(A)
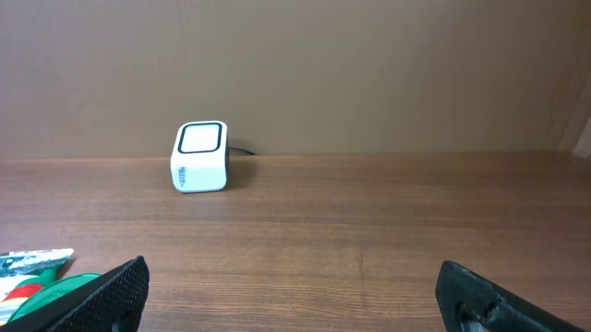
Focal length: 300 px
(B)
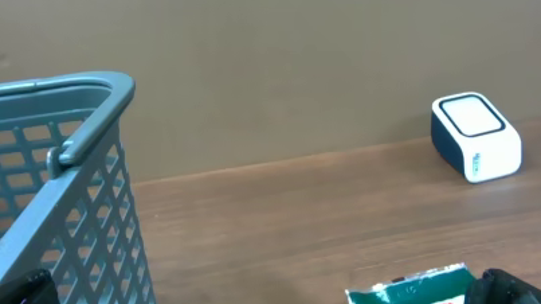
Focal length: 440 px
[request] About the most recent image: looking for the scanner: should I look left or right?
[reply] right
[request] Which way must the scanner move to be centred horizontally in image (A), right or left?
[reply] right
